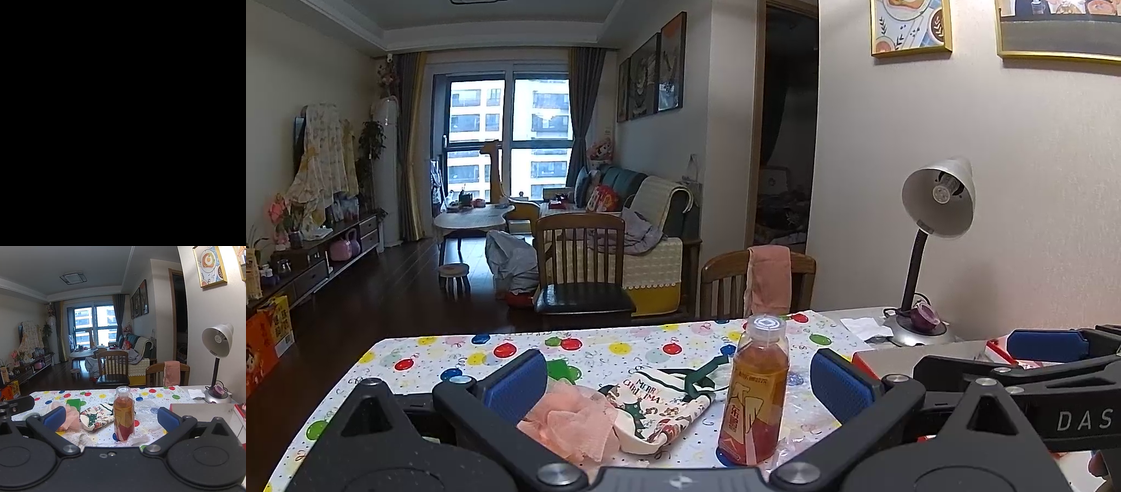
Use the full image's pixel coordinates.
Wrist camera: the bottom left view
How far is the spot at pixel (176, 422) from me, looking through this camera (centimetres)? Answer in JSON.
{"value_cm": 10.0}

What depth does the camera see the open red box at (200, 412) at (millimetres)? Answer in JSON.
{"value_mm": 432}

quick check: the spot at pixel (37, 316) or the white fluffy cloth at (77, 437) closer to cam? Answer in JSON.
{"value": "white fluffy cloth at (77, 437)"}

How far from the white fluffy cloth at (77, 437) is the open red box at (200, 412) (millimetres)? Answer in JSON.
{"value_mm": 426}

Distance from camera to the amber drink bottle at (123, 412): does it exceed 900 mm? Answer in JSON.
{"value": false}

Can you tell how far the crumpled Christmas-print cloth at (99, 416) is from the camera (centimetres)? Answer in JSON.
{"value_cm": 55.2}

